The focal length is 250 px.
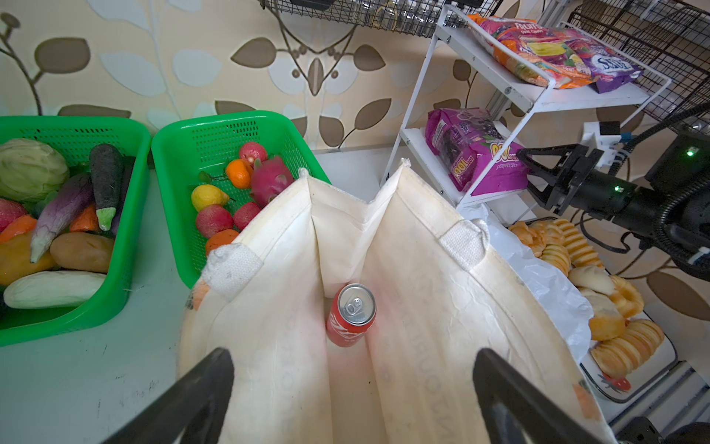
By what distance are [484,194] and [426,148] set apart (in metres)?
0.136

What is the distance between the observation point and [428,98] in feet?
2.326

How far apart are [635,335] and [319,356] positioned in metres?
0.629

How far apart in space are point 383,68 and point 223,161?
0.428m

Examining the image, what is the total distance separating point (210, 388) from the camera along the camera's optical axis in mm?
81

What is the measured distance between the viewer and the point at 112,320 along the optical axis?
36.8cm

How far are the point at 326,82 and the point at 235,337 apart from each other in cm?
52.9

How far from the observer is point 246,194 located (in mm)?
537

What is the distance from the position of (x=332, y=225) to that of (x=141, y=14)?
45.1 centimetres

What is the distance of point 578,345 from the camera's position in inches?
16.43

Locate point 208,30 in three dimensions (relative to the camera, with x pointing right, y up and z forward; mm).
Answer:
(-251, 308, 425)

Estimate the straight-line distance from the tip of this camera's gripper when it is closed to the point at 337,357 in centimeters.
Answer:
34.0

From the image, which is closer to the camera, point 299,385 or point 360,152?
point 299,385

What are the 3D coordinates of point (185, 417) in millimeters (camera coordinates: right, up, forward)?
(-47, -51, 69)

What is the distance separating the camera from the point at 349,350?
40.6cm

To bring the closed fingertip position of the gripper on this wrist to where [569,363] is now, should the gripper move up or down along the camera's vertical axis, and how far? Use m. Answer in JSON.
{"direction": "down", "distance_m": 0.044}

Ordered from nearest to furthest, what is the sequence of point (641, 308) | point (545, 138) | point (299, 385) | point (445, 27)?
point (299, 385) → point (445, 27) → point (641, 308) → point (545, 138)

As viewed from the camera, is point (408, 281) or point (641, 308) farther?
point (641, 308)

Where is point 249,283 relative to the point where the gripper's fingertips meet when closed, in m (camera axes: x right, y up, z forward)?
(-0.086, 0.003, 0.110)

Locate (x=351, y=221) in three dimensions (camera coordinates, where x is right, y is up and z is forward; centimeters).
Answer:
(-0.3, 0.1, 23.9)

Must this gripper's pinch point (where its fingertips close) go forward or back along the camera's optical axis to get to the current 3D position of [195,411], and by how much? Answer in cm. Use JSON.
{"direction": "back", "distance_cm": 2.1}

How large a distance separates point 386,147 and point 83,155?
675 mm

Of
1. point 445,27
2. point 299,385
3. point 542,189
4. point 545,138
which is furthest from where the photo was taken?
point 545,138

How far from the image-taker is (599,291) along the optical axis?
512mm

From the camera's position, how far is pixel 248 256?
0.636 ft

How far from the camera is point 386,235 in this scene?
31.0cm

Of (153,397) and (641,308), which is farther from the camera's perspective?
(641,308)
